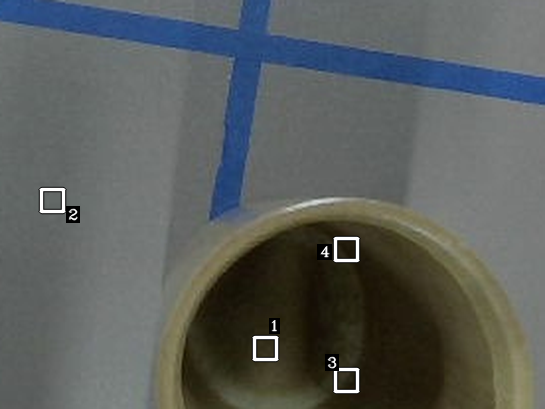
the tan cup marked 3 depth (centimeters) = 31.9
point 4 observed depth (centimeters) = 31.8
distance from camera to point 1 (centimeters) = 32.2
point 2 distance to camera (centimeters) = 31.8
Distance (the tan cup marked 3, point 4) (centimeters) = 4.5
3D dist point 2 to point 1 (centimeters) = 9.1
